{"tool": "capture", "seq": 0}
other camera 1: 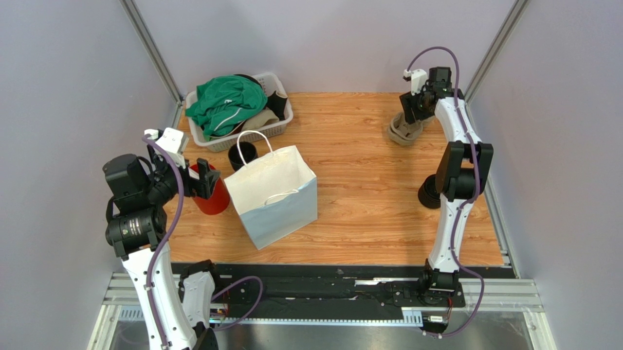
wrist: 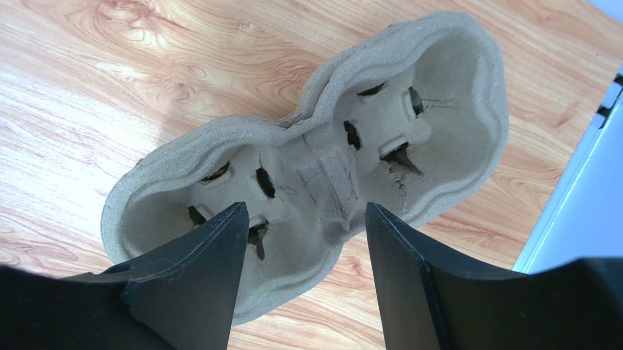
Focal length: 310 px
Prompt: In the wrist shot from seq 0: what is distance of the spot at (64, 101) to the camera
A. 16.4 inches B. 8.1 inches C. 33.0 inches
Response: B.

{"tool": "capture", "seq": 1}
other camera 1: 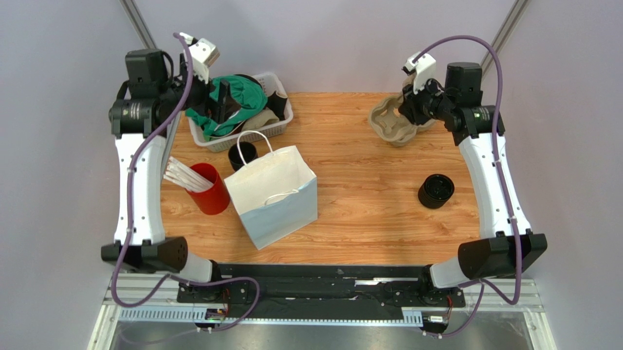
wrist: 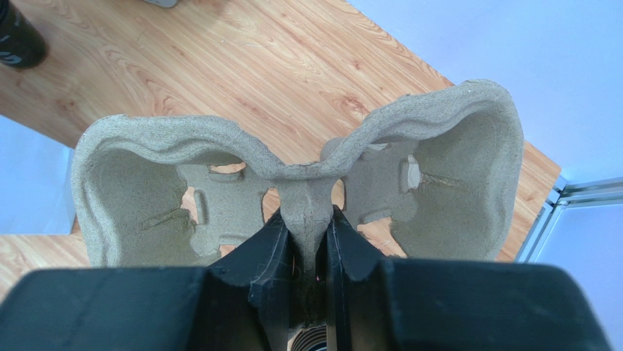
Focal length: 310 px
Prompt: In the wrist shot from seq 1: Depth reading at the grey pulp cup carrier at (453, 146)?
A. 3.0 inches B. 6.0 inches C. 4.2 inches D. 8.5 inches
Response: B.

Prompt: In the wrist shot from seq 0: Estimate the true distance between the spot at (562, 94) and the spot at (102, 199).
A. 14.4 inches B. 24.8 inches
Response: A.

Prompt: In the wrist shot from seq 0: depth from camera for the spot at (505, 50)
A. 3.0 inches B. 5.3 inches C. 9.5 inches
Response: C.

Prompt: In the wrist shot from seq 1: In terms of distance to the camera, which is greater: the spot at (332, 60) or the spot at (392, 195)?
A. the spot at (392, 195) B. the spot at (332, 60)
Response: B.

